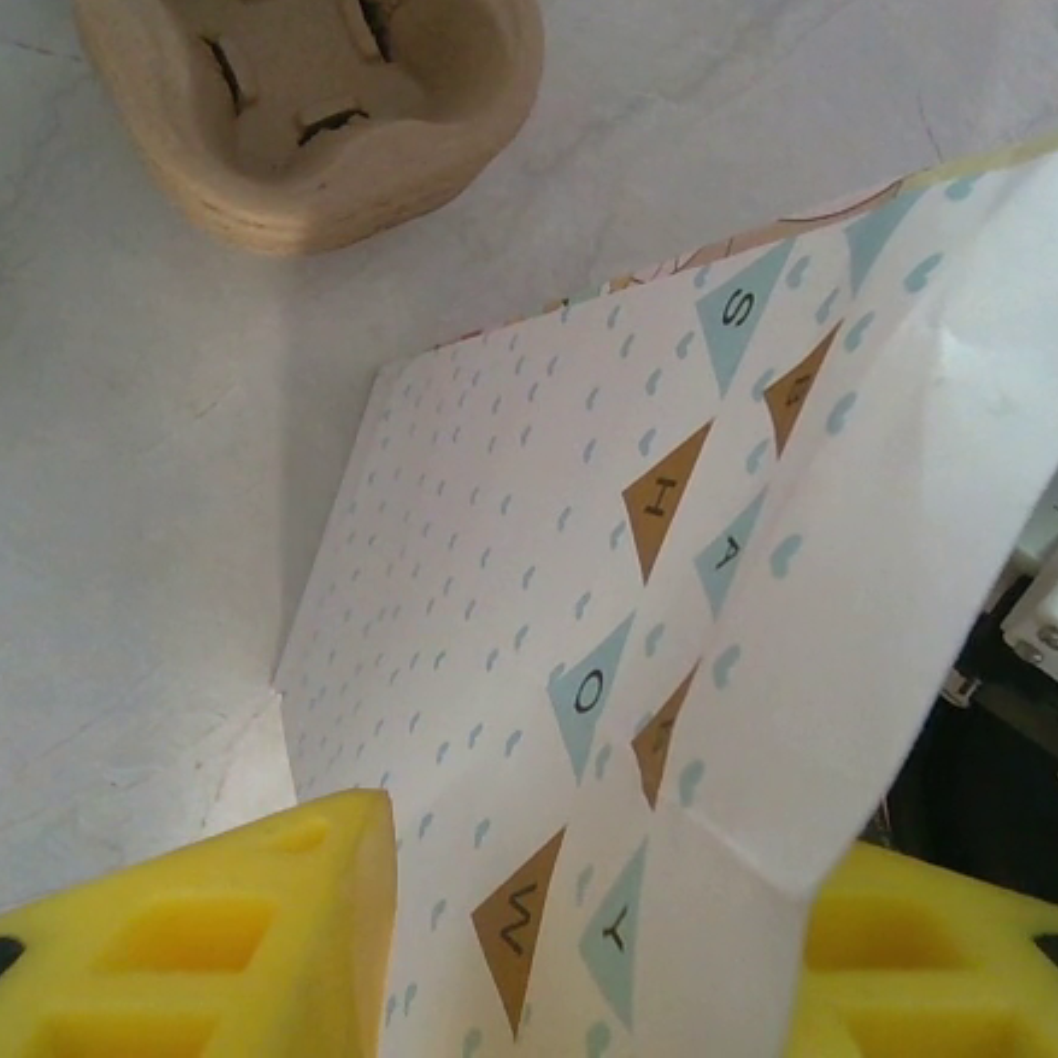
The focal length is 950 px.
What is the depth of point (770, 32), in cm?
35.4
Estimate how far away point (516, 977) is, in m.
0.091
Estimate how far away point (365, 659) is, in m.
0.201
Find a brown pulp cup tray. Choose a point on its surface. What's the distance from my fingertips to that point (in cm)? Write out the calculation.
Where the fingertips would meet: at (527, 840), depth ~ 9.3 cm
Brown pulp cup tray: at (316, 63), depth ~ 26.4 cm
Ahead = object depth - fingertip depth = 26.4 - 9.3 = 17.1 cm
Right of the fingertips ~ -5.7 cm
Down from the fingertips ~ -15.3 cm
Distance = sqrt(ahead**2 + right**2 + down**2) = sqrt(17.1**2 + (-5.7)**2 + (-15.3)**2) = 23.6 cm
